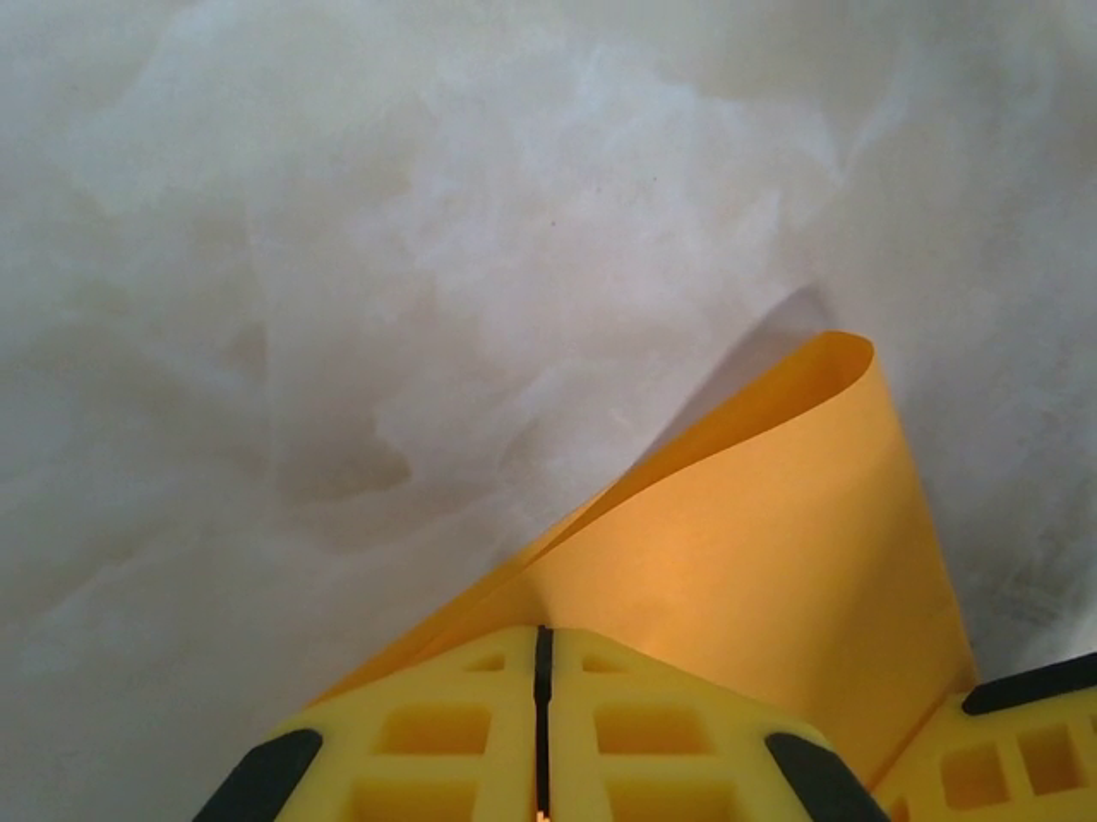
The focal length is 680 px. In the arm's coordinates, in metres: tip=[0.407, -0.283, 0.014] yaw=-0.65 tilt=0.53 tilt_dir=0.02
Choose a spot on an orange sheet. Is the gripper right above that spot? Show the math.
Orange sheet: pixel (763, 557)
Spot straight below the gripper: (539, 658)
Error right in the image ≈ 0.039 m
Error up in the image ≈ 0.010 m
Image right, in the arm's axes = (cos(yaw), sin(yaw)) = (cos(-0.65), sin(-0.65)) = (0.796, -0.605)
Image up, in the arm's axes = (-sin(yaw), cos(yaw)) = (0.605, 0.796)
Move = error right · image right + error up · image up = 0.039 · (0.796, -0.605) + 0.010 · (0.605, 0.796) = (0.037, -0.016) m
New position = tip + move = (0.407, -0.283) + (0.037, -0.016) = (0.444, -0.299) m
Length of the move = √(0.037² + (-0.016)²) = 0.040 m
Lined up (within 0.02 m)? 0.040 ≥ 0.02, so no
